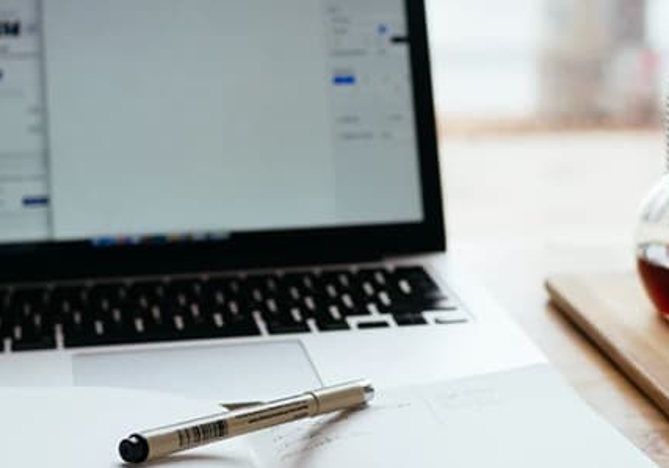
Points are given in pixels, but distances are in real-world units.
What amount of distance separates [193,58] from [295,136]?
0.10m

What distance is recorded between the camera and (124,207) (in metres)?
1.11

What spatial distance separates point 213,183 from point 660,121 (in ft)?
12.6

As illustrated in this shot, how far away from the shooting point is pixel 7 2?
111 centimetres

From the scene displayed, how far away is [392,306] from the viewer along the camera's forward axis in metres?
1.02

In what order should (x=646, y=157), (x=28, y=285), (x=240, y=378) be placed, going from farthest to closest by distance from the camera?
(x=646, y=157) > (x=28, y=285) > (x=240, y=378)

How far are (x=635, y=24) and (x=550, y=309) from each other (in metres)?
3.66

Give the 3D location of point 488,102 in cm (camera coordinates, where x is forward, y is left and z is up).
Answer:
(499, -55, 47)

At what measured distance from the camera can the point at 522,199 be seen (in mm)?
3886

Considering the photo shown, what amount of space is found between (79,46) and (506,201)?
2.85m

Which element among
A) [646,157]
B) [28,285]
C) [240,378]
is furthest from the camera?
[646,157]

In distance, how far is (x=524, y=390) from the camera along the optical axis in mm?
801

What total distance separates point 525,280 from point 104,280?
34cm

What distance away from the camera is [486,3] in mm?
5620

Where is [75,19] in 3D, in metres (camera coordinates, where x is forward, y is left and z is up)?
(1.11, 0.20, 0.17)

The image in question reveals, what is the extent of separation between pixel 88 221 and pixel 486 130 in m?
3.70

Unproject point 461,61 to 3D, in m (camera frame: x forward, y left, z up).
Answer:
(5.31, -0.48, 0.65)

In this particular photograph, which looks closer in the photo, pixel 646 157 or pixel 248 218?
pixel 248 218

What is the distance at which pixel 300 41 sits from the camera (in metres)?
1.13

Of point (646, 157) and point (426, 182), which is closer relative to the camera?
point (426, 182)

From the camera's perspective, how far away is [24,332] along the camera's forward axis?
981 millimetres

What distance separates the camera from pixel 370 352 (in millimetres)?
947

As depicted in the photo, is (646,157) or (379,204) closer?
(379,204)
